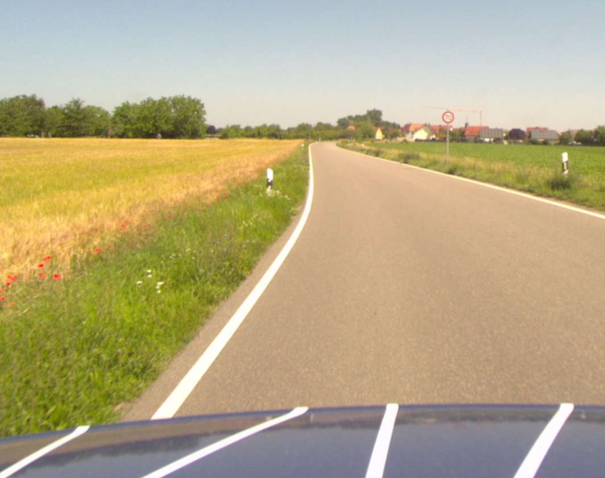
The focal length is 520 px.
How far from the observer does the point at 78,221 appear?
1107cm

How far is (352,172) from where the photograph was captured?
25.0m

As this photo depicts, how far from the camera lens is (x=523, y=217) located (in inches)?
390

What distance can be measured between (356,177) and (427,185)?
5.30 m

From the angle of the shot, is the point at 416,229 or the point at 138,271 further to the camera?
the point at 416,229

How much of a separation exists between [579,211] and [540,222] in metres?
1.52

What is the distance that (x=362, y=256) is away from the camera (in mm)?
7728

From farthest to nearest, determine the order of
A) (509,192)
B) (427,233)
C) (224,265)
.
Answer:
1. (509,192)
2. (427,233)
3. (224,265)

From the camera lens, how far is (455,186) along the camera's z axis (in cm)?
1630

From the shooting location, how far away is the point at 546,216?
984 centimetres

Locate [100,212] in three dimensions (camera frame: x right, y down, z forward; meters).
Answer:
(-4.22, -0.66, 12.27)

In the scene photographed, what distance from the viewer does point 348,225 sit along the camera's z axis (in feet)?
34.6

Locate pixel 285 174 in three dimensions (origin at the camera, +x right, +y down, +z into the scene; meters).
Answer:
(-0.48, -2.55, 20.54)

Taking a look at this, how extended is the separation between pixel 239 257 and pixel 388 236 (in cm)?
331

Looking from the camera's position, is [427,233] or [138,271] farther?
[427,233]

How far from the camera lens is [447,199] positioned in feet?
44.3

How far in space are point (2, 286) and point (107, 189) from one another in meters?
12.1

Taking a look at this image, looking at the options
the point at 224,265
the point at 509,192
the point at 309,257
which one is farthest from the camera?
the point at 509,192

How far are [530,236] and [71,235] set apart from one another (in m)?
7.23

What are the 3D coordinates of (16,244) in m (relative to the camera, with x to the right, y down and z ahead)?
(-4.20, -0.01, 8.93)

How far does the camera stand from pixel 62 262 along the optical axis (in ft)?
24.4

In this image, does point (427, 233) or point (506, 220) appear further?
point (506, 220)

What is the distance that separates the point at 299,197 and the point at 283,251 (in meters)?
6.49
